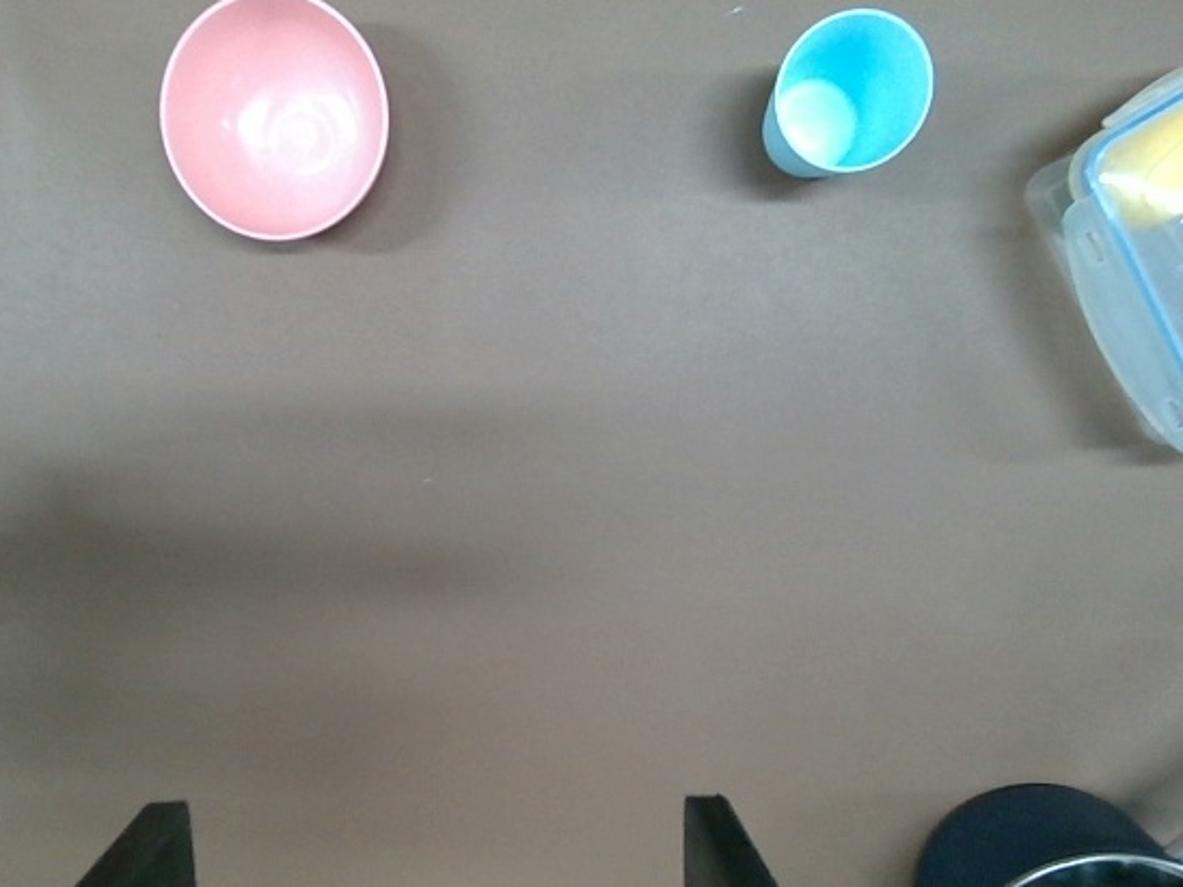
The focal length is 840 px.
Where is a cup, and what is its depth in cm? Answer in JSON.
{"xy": [853, 85], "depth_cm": 47.1}
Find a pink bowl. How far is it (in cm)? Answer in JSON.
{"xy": [273, 91], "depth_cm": 50.2}
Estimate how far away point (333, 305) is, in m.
0.541
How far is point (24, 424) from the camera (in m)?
0.581
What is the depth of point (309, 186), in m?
0.515
